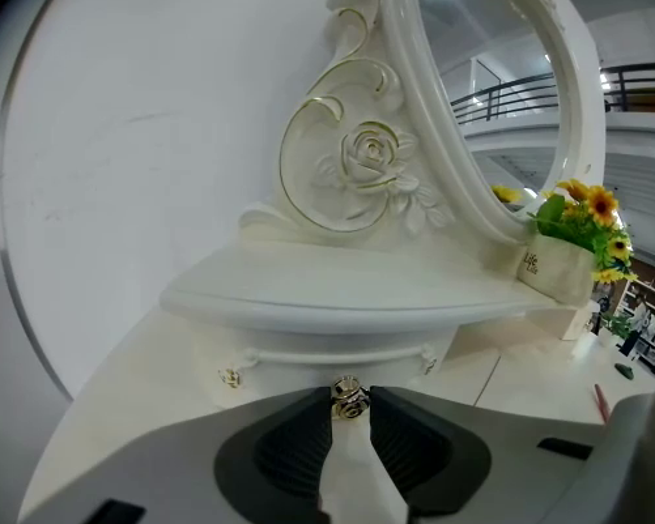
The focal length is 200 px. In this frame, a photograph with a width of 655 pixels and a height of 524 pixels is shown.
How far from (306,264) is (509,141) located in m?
4.059

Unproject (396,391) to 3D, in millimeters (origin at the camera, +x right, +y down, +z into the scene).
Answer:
(35, 66, 84)

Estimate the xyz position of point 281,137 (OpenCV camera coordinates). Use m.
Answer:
(-0.043, -0.112, 0.167)

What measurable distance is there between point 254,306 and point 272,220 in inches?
5.10

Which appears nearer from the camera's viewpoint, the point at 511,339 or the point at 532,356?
the point at 532,356

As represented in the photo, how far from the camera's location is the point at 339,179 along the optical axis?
0.604 ft

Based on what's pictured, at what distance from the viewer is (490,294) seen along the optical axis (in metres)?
0.130

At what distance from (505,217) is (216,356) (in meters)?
0.355

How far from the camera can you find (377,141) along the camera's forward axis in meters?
0.169

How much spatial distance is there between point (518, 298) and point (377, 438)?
17.9 cm

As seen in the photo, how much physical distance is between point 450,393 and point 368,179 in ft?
0.694

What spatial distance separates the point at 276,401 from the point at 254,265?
80mm

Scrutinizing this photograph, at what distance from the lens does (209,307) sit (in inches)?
2.93

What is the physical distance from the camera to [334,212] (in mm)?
198

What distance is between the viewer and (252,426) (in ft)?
0.196

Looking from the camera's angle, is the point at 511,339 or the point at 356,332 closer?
the point at 356,332

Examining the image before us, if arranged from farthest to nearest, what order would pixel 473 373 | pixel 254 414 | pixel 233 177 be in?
pixel 233 177
pixel 473 373
pixel 254 414

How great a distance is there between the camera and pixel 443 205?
0.701ft

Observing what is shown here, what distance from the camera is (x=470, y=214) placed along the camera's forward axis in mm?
214

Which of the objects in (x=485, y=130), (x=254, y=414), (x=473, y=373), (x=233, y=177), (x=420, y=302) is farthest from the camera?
(x=485, y=130)

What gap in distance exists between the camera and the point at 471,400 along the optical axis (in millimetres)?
121

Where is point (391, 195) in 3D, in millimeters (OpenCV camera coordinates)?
(66, -72, 200)
